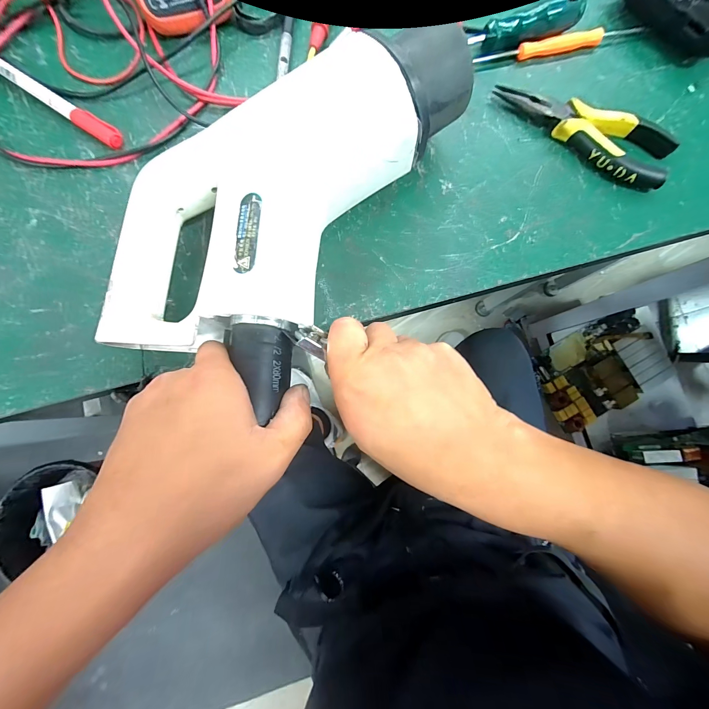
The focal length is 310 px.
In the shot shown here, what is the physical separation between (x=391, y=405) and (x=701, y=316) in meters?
1.524

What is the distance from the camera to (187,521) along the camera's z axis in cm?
13.0

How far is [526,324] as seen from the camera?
93.9 cm

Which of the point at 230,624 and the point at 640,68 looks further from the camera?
the point at 230,624

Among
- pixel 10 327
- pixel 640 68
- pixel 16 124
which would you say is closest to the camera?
pixel 10 327

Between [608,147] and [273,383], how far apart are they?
32.4 cm

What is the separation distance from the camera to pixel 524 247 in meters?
0.253

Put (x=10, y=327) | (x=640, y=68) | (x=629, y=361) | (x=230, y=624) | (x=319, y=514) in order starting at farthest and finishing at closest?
(x=230, y=624) → (x=629, y=361) → (x=319, y=514) → (x=640, y=68) → (x=10, y=327)

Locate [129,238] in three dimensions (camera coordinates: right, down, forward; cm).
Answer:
(-14.8, -7.6, 20.3)

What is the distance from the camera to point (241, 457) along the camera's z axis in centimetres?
15.0

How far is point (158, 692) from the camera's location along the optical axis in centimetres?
93.3

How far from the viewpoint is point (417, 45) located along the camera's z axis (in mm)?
195

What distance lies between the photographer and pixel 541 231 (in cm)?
25.7

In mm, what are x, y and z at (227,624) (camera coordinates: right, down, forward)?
(-383, 810, 929)

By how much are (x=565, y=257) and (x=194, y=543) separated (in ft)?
1.029

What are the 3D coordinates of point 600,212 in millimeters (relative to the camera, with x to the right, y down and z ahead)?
(207, -119, 260)

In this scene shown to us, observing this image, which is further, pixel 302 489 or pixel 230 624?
pixel 230 624

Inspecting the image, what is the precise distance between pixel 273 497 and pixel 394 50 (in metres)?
0.500

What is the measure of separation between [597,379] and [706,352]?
0.671 meters

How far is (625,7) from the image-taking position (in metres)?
0.292

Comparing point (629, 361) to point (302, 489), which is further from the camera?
point (629, 361)

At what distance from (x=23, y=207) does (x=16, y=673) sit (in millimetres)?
303

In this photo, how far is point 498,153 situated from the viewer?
0.266 m
